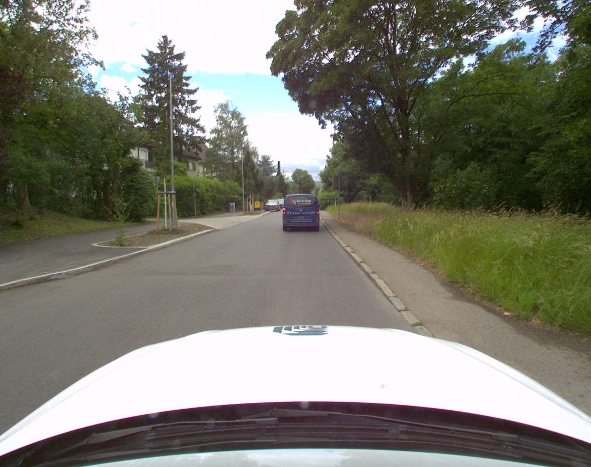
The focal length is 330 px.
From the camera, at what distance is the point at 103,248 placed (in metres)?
10.3

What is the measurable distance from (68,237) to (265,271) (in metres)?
10.5

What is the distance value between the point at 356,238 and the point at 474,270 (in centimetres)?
719

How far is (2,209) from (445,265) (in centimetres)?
1699

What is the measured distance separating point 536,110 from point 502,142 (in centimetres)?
649

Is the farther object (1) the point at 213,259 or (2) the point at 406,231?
(2) the point at 406,231

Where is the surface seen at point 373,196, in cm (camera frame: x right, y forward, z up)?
(1047, 4478, 505)

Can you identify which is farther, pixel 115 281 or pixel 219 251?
pixel 219 251

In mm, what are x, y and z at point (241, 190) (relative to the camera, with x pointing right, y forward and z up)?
(-7199, 43819, 5714)

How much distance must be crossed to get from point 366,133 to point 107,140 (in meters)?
16.4

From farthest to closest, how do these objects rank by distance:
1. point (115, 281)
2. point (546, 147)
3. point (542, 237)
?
point (546, 147)
point (115, 281)
point (542, 237)

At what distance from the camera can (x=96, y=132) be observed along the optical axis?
2057 cm

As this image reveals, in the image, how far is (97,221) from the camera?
1915 centimetres

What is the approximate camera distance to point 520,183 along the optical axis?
19360 mm

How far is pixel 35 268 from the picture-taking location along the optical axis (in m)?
7.47

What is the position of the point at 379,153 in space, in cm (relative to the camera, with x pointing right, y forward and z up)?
(523, 2024, 491)

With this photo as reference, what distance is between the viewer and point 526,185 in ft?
62.2

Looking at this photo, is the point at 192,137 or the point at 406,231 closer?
the point at 406,231

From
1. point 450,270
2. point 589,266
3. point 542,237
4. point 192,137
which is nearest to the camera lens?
point 589,266

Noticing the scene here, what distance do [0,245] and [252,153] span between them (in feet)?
138

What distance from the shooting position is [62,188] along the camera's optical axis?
17.0 m

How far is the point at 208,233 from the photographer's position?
15.8 m

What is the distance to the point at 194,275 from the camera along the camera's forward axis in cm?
706
